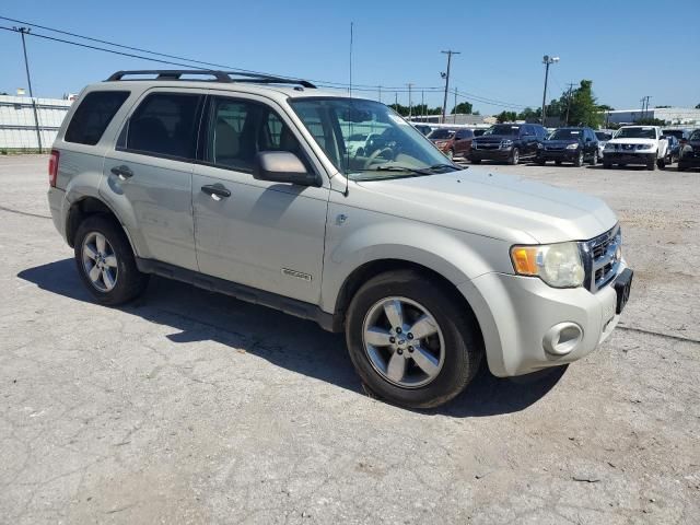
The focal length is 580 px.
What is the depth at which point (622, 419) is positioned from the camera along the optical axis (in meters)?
3.43

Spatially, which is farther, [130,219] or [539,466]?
[130,219]

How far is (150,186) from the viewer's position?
452 centimetres

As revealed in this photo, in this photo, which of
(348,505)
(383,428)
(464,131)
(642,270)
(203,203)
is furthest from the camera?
(464,131)

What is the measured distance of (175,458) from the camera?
117 inches

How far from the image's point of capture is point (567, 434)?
3.27m

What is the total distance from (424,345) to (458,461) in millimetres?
690

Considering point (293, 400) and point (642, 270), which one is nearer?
point (293, 400)

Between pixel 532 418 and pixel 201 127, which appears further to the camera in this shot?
pixel 201 127

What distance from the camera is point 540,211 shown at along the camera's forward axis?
331 centimetres

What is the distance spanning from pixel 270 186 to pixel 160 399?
1513 millimetres

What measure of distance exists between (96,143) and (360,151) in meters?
2.46

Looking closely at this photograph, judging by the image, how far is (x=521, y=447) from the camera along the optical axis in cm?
313

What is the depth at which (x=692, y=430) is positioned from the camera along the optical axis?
10.9 ft

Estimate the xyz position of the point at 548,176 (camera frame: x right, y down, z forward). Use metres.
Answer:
(6.95, -3.01, 20.41)

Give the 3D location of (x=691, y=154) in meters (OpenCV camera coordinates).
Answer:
(12.74, -4.01, 21.72)

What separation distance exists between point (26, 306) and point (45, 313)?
30 cm

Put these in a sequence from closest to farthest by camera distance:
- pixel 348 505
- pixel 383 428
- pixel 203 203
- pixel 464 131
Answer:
pixel 348 505, pixel 383 428, pixel 203 203, pixel 464 131

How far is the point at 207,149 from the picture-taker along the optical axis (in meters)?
4.29

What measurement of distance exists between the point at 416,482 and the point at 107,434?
168 cm

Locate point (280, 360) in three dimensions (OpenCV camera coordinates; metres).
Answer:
(-0.50, 0.70, 4.16)

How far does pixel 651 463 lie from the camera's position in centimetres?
300

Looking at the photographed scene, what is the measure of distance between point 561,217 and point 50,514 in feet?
9.64
